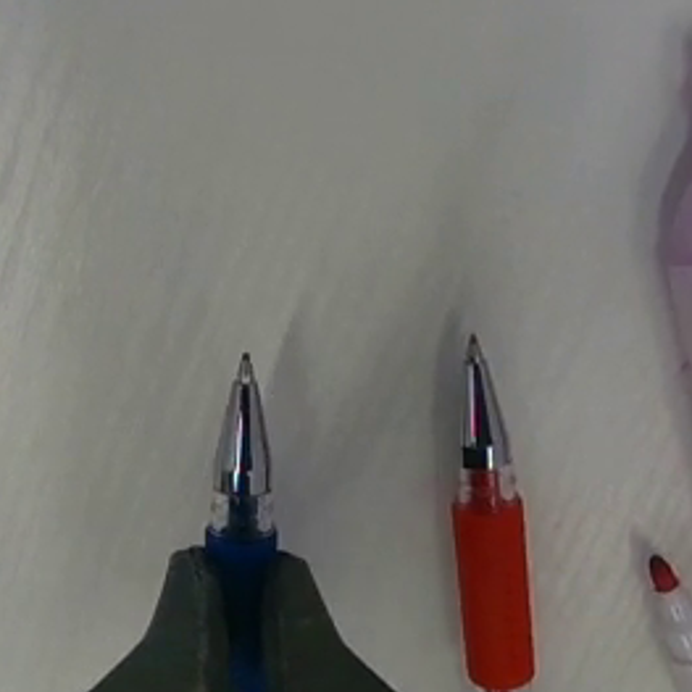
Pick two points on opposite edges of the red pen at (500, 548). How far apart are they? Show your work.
True size ≈ 1.1 cm
Edge pixels: (453, 552), (527, 547)
Size in pixels = √((527 − 453)² + (552 − 547)²) = 74 px
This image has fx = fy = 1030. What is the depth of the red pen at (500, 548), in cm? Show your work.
Depth = focal length × true size / size in pixels = 1030 × 1.1 / 74 = 15.3 cm
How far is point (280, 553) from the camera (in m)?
0.14
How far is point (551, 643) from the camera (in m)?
0.16
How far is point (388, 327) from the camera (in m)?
0.15
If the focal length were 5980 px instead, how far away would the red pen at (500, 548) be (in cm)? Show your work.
Depth = focal length × true size / size in pixels = 5980 × 1.1 / 74 = 88.9 cm
